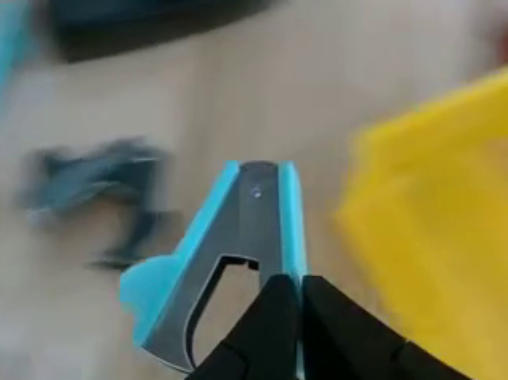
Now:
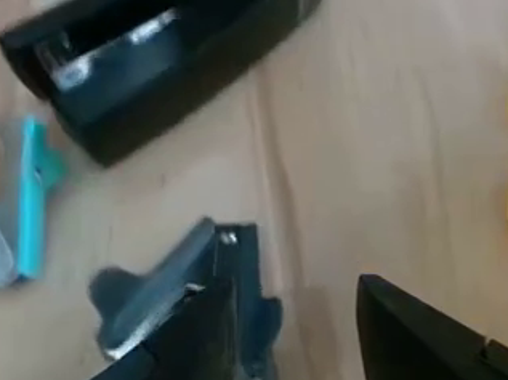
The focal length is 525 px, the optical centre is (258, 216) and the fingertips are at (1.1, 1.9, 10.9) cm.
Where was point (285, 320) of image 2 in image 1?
[166, 231]
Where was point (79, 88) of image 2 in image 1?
out of view
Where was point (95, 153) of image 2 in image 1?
[66, 49]
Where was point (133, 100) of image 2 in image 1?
[112, 22]
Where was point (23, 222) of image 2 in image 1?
out of view
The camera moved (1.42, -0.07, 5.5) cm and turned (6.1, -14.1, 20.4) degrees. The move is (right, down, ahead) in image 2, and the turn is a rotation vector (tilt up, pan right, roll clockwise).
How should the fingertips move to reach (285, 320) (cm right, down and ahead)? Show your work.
Same point in image 1: (166, 231)
Lens distortion: small
Without the rotation = (166, 231) rotated by (-6.1, 14.1, -20.4) degrees = (314, 294)
Shift in x = 314 - 285 = 29 px
Pixels from centre = 314 - 258 = 56 px
Depth = (focal length · move right - pixels from centre · move ahead) / shift = (525 · 1.42 - 56 · 5.5) / 29 = (745.5 - 308) / 29 = 437.5 / 29 = 15.1 cm
Right of the camera = (x - centre x) · depth / focal length = (285 - 258) · 15.1 / 525 = 0.8 cm
Down from the camera = (y - centre y) · depth / focal length = (320 - 216) · 15.1 / 525 = 3.0 cm
From the fingertips = (right, down, depth) - fingertips = (0.8, 3.0, 15.1) - (1.1, 1.9, 10.9) = (-0.3, 1.1, 4.2) cm
Between the fingers? no
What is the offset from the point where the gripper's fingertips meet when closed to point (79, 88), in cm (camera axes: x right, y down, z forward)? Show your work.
Same point in image 1: out of view, so can't triangulate
Depth by eye ≈ 17.0 cm
Right of the camera = (x - centre x) · depth / focal length = (79 - 258) · 17.0 / 525 = -5.8 cm
Down from the camera = (y - centre y) · depth / focal length = (88 - 216) · 17.0 / 525 = -4.1 cm
From the fingertips = (right, down, depth) - fingertips = (-5.8, -4.1, 17.0) - (1.1, 1.9, 10.9) = (-6.9, -6.0, 6.1) cm
Between the fingers? no
